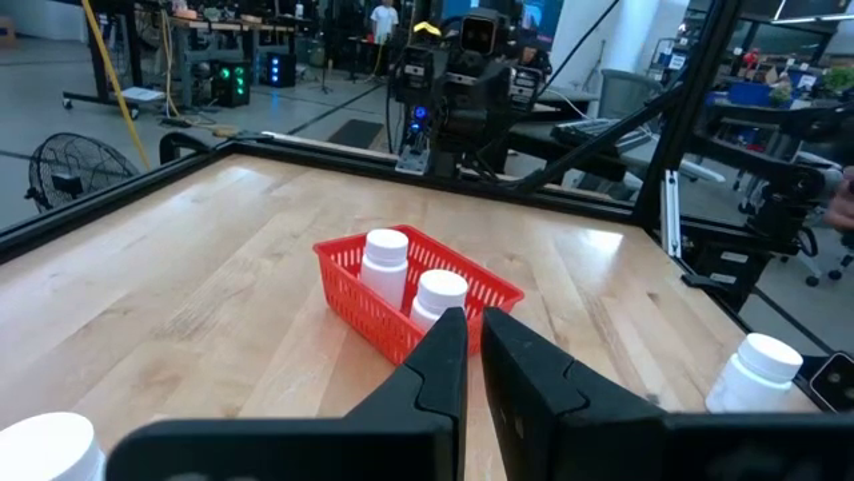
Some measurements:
Distance from the claw tips to the cap at [769, 358] is estimated at 31.3 centimeters.
Pointing the fingers straight at the red basket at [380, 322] calls for a shift of 4.9 centimeters left and 11.3 centimeters down.
The red basket lies at roughly 33.2 centimeters from the camera.
For the fingers to line up with the bottle at [751, 386], the hand should shift 22.6 centimeters right.
The fingertips would draw level with the bottle at [751, 386] after a forward move of 16.6 centimeters.
To line the gripper up with the bottle at [751, 386] in its own frame, it must move 15.0 centimeters down.
